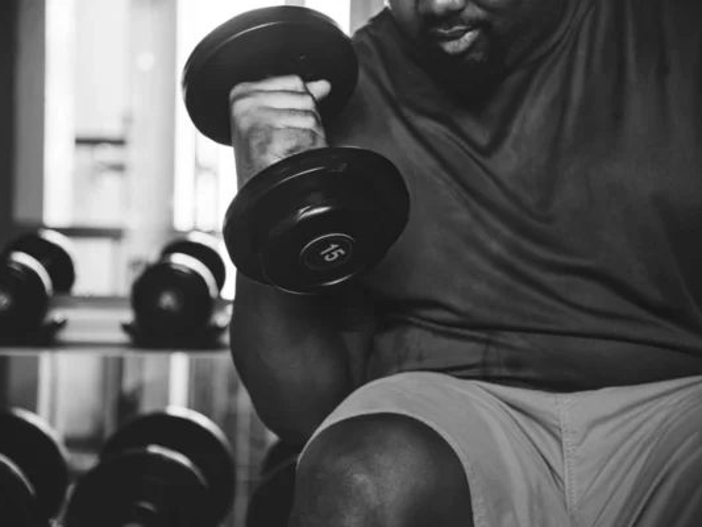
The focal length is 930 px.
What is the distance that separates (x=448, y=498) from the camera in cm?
72

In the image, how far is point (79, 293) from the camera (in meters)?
3.52

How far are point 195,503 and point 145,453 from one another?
0.16 m

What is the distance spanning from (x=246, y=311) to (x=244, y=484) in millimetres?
1933

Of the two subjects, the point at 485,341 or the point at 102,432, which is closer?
the point at 485,341

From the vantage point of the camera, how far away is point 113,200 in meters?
3.81

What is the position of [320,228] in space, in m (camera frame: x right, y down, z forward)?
(-0.03, -0.03, 0.82)

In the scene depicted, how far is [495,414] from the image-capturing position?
2.73 feet

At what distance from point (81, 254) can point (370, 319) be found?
2.93m

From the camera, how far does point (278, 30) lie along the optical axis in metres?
0.90

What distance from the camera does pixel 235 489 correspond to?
2341 mm

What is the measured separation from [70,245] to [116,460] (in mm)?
1483

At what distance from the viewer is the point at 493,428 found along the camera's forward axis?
807 mm

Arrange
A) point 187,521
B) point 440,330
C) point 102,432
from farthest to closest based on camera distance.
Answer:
point 102,432 > point 187,521 > point 440,330

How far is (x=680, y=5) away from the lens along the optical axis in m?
0.95

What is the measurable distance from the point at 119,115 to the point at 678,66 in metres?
3.18

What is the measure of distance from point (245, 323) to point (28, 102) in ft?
9.50

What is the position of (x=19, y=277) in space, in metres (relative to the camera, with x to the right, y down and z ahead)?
(-0.88, 0.04, 2.48)

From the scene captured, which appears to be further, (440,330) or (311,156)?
(440,330)

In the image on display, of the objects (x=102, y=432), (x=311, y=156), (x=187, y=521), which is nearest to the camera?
(x=311, y=156)

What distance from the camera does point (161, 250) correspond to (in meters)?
3.00

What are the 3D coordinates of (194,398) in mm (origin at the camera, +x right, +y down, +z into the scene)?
(-531, 457, 3158)

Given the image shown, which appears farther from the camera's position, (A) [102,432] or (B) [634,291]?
(A) [102,432]
